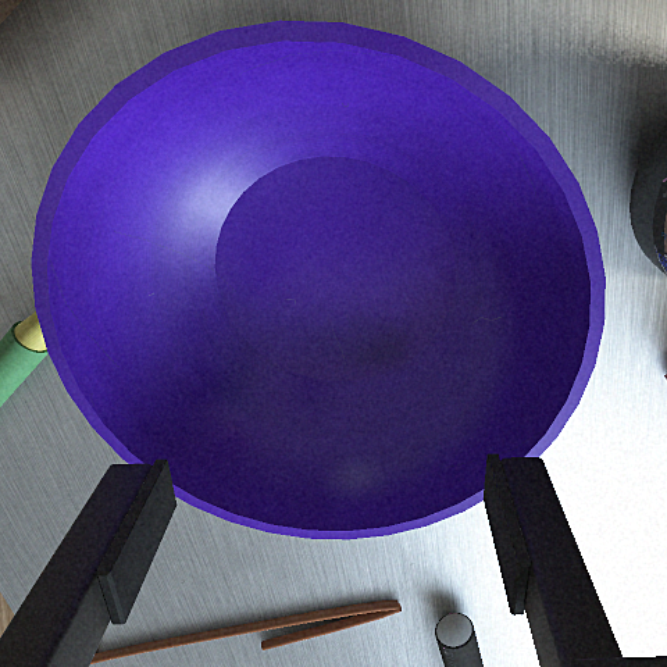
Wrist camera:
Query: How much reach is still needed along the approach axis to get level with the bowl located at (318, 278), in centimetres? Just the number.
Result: 5.0
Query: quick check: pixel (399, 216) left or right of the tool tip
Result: right
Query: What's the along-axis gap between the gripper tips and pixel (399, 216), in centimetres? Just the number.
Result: 4.9
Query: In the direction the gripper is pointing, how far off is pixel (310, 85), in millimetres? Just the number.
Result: 34
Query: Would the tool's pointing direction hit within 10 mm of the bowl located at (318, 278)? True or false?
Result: false
